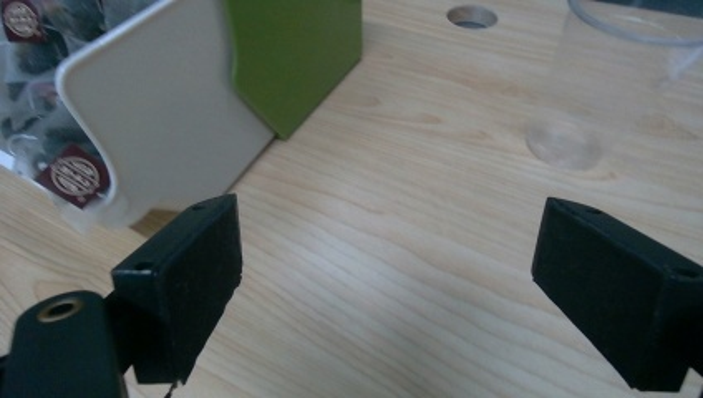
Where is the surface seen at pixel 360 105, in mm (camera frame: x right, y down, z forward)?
(8, -73, 279)

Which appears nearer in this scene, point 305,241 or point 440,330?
point 440,330

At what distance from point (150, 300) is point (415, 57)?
0.31 metres

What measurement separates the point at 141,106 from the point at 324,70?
0.14 m

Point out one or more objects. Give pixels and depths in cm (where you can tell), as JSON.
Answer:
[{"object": "clear cup", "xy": [619, 75]}, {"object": "lid", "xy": [295, 53], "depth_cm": 22.8}]

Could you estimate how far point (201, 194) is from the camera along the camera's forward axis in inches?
8.15

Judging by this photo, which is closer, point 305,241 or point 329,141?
point 305,241

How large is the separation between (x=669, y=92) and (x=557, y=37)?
10.2cm

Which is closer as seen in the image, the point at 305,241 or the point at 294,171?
the point at 305,241

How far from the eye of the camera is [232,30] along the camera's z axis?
0.18 meters

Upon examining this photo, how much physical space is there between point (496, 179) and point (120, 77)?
207 millimetres

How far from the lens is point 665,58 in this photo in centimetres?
16.6

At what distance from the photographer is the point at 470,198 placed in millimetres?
222

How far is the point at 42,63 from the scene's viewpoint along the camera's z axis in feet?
0.61

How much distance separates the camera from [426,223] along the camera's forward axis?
0.21 meters

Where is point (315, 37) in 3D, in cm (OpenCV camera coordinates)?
(-2.3, -10.9, 24.0)

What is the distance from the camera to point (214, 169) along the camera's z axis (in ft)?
0.69

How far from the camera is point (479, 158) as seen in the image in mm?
241
